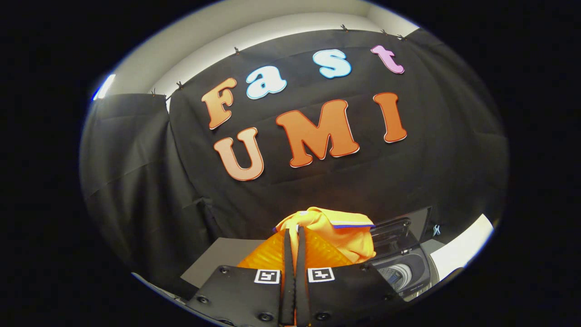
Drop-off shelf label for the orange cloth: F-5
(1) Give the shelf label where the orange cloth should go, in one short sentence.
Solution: The orange cloth should go to shelf F-5.
(2) Does point x=302, y=64 appear deeper in the image than the spot at x=218, y=258?
Solution: Yes
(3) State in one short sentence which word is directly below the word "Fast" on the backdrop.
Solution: The word "UMI" is below the word "Fast".
(4) In three-dimensional space, how far apart are point x=211, y=81 and point x=308, y=129? A rough figure will do.
Solution: 768 millimetres
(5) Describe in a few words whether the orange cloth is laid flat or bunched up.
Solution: Bunched up
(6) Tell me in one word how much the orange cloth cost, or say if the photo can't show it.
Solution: Unknown
